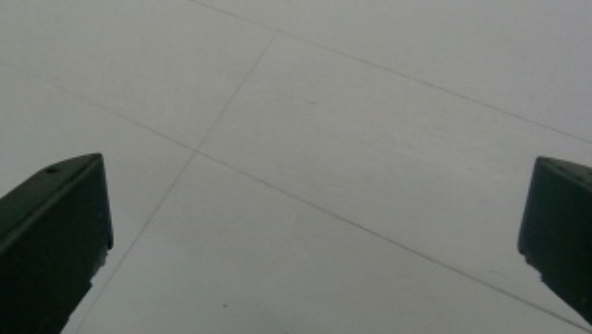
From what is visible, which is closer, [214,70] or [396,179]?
[396,179]

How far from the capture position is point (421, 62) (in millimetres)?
242

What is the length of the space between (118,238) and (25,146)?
0.253ft

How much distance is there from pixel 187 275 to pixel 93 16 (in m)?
0.179

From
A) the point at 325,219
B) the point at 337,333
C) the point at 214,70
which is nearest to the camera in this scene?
the point at 337,333

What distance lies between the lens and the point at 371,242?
19.5 cm

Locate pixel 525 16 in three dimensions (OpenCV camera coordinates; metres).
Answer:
(0.141, -0.093, 0.259)

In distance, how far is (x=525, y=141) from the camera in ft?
0.723

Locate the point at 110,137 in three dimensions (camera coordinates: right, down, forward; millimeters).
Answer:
(-99, -16, 216)

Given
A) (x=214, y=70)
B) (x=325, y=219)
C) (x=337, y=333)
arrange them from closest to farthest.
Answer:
(x=337, y=333)
(x=325, y=219)
(x=214, y=70)

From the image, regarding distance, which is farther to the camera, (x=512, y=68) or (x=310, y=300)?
(x=512, y=68)

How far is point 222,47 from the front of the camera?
24.5 cm

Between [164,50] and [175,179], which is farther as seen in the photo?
[164,50]

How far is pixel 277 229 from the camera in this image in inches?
7.75

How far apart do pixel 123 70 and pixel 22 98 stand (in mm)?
59

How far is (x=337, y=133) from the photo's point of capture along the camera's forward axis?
22.0cm

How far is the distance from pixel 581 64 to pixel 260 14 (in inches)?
7.45

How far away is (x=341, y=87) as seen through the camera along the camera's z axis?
0.233m

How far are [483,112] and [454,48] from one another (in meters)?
0.045

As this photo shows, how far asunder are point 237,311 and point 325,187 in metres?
0.071

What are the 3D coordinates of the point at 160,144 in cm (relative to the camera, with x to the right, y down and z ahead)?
(-7.1, -1.2, 21.5)

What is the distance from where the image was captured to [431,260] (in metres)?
0.192

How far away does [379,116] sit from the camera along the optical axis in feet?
0.739
